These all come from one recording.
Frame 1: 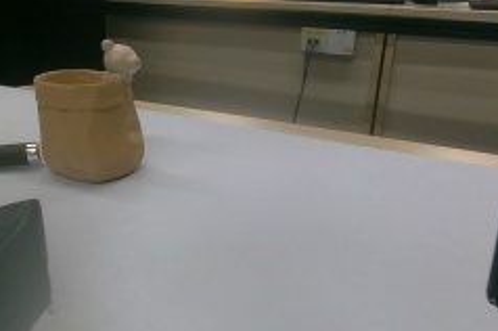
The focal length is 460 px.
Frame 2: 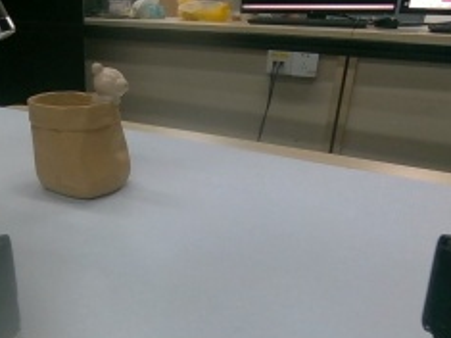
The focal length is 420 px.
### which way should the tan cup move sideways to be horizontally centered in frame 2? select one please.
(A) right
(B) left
(A) right

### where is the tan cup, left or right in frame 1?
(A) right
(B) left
(B) left

